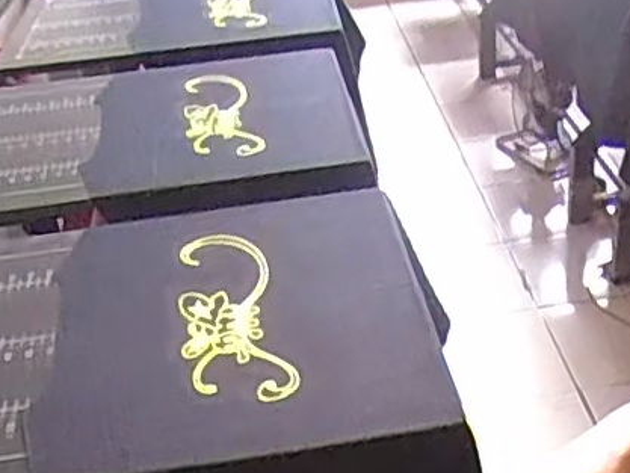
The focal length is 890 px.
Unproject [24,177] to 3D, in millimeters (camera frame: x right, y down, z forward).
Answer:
(-387, -79, 1200)

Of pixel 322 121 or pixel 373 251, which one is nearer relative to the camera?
pixel 373 251

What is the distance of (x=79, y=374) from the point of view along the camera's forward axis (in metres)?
0.844

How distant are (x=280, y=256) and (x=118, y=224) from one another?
0.736ft

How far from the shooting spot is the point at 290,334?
0.866m

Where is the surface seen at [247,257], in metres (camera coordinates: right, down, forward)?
(-0.074, 0.023, 0.981)

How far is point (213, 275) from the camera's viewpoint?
955 mm

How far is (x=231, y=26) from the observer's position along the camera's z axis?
1694mm

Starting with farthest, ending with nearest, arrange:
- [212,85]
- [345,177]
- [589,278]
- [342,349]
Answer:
[589,278] → [212,85] → [345,177] → [342,349]

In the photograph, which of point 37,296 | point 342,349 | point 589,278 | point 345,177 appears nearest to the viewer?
point 342,349

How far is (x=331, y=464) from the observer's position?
29.08 inches

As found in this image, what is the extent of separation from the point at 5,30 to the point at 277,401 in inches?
49.61

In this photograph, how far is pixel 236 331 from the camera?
2.847ft

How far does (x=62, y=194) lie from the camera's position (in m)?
1.178

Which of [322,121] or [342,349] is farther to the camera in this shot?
[322,121]

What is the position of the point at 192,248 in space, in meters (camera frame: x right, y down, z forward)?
(-0.137, 0.013, 1.001)

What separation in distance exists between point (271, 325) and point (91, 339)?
179mm

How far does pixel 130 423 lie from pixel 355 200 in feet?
1.430

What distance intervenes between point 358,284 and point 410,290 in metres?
0.056

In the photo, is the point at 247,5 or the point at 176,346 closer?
the point at 176,346

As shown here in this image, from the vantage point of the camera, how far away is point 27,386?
0.834 metres

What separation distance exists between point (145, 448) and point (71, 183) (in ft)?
1.755

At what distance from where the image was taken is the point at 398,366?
792 mm
